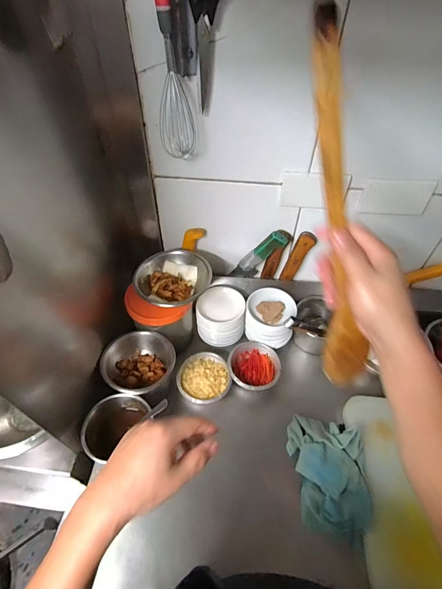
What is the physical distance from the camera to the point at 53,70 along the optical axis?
483 mm

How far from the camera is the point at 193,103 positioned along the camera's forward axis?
523mm

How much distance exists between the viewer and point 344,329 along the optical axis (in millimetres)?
387

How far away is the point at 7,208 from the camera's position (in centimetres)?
57.3

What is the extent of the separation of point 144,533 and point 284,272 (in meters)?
0.58

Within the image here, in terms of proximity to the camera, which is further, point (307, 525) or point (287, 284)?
point (287, 284)

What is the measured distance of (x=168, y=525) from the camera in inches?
20.06

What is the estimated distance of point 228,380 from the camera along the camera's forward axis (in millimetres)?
663

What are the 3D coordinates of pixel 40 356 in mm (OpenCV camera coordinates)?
(-357, 126, 618)

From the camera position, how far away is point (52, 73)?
48.6 cm

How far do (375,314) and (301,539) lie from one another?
41.6cm

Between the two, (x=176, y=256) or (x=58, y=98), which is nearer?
(x=58, y=98)

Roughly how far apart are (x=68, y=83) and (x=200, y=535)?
746 millimetres

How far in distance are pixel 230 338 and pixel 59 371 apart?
37.1 cm

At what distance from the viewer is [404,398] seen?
1.089 feet

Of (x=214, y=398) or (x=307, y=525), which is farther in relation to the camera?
(x=214, y=398)

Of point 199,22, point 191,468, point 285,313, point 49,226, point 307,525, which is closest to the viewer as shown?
point 191,468

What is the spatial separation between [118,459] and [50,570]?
10.0 centimetres

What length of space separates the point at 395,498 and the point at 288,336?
1.184ft

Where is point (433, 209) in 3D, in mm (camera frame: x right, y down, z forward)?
(417, -163, 623)

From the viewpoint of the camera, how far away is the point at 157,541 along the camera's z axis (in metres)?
0.50

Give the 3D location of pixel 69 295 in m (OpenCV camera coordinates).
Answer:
(-0.330, 0.005, 0.685)

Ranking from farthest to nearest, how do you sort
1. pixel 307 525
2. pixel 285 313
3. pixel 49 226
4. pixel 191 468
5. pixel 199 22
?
pixel 285 313, pixel 49 226, pixel 307 525, pixel 199 22, pixel 191 468
